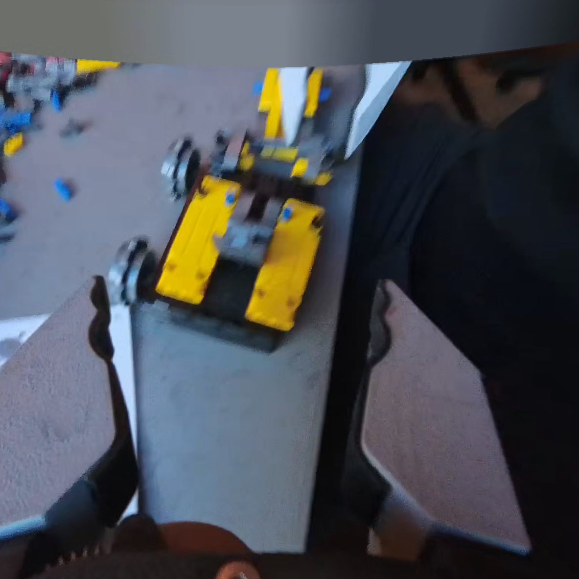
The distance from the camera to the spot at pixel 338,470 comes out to 21.9 centimeters.
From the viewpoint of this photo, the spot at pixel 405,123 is 44.3 centimeters away.
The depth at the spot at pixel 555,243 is 23.7 centimeters.
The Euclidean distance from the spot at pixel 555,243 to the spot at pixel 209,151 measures 22.2 centimeters.
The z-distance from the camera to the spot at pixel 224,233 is 19.8 centimeters.
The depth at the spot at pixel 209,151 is 28.7 centimeters.
